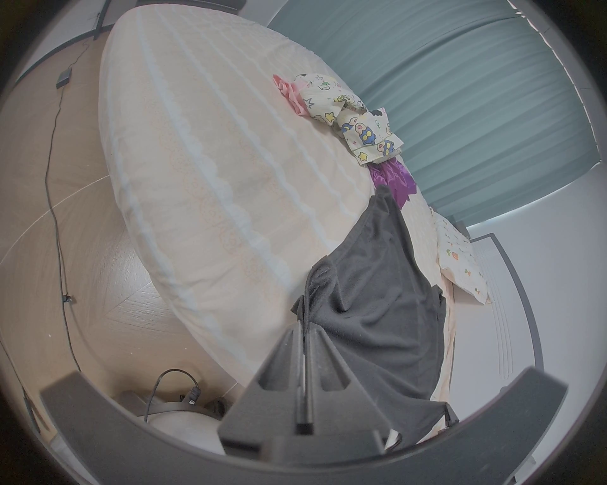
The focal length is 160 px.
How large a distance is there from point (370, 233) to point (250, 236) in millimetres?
188

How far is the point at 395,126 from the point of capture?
1158 millimetres

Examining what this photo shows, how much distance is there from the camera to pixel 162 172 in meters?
0.102

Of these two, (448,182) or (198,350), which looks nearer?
(198,350)

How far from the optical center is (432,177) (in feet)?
3.968

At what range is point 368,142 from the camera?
12.41 inches

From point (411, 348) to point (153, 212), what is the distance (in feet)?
1.389

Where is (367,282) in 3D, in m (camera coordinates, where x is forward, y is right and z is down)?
(0.200, 0.083, 0.051)

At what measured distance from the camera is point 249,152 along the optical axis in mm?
163

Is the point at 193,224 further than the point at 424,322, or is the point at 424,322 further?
the point at 424,322

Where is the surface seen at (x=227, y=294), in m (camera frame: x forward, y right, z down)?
(0.114, -0.056, 0.039)

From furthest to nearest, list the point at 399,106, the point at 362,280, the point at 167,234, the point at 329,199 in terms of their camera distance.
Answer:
the point at 399,106 → the point at 329,199 → the point at 362,280 → the point at 167,234

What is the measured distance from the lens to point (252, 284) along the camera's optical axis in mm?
125

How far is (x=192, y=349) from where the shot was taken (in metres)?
0.369

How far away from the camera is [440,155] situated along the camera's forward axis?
106.4 cm

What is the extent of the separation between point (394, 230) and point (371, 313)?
203 mm

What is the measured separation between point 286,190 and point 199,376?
1.837ft

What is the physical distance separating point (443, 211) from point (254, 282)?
74.54 inches

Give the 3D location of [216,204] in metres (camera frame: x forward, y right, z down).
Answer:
(0.124, -0.071, -0.031)

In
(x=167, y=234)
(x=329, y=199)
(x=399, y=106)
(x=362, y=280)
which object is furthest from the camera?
(x=399, y=106)

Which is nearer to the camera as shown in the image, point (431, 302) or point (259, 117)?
point (259, 117)

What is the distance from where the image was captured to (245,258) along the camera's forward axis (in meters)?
0.128

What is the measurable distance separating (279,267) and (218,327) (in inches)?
2.79
